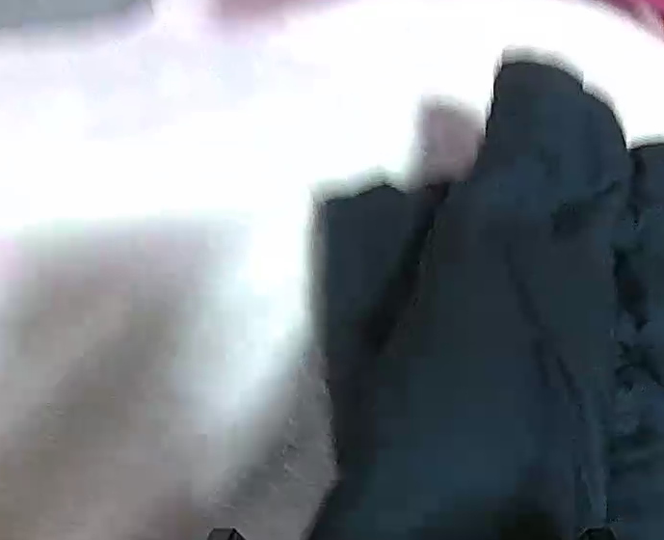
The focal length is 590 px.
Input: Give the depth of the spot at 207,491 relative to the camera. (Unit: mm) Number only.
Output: 166
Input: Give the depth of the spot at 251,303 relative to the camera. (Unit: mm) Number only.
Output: 215
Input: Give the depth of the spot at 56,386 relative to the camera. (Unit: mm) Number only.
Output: 178
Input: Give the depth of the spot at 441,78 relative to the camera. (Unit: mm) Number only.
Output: 374
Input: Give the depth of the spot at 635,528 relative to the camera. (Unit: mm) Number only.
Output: 123
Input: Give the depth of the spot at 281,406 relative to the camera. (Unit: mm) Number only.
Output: 190
